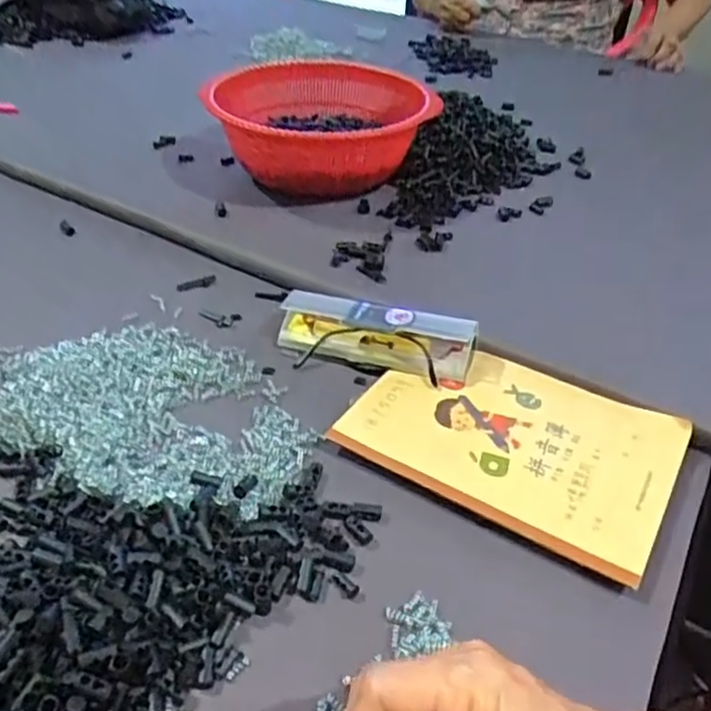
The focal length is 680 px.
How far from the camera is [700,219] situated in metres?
0.90

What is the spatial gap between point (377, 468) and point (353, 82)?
523mm

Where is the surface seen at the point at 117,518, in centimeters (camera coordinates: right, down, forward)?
(-13.8, 9.5, 39.4)

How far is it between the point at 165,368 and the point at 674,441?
0.37 metres

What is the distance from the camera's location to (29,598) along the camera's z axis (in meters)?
0.35

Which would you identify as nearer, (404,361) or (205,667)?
(205,667)

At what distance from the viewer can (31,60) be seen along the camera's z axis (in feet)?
3.82

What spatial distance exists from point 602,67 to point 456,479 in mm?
962

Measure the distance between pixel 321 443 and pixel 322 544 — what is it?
8.0cm

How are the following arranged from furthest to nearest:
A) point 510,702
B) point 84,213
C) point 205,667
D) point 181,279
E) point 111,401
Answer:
1. point 84,213
2. point 181,279
3. point 111,401
4. point 205,667
5. point 510,702

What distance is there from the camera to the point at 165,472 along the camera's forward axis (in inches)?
17.23

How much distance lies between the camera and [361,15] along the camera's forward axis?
1360mm

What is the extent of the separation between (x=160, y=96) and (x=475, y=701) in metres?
1.20

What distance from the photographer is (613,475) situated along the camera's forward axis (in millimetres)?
440

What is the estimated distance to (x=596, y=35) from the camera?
4.659 ft

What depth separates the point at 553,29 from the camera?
4.780 ft

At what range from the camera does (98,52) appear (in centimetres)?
118.2

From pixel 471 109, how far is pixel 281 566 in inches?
25.23

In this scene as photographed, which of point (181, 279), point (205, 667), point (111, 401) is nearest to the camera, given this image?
point (205, 667)

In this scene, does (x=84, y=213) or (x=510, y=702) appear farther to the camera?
(x=84, y=213)

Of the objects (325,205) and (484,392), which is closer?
(484,392)

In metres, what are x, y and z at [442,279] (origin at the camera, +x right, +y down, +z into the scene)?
(0.087, -0.077, 0.682)

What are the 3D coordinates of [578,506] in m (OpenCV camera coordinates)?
(0.138, 0.093, 0.420)
